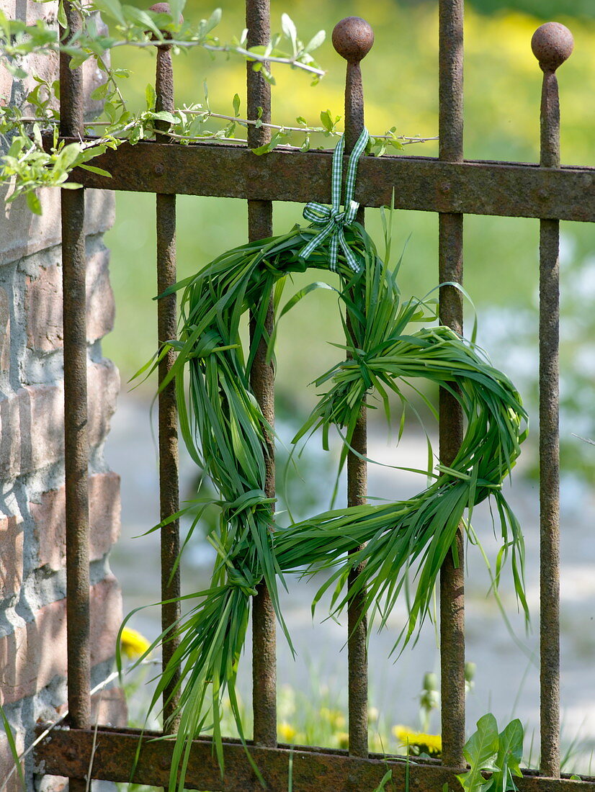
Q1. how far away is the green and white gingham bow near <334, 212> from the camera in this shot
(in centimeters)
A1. 99.0 cm.

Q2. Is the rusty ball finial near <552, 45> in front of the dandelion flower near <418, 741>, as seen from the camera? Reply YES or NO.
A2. YES.

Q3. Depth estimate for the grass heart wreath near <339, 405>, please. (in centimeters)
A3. 100.2 cm.

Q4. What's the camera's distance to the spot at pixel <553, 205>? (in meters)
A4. 0.979 m.

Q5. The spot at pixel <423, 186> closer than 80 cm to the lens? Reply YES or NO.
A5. NO.

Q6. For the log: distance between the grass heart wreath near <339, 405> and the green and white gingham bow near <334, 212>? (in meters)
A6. 0.131 m.

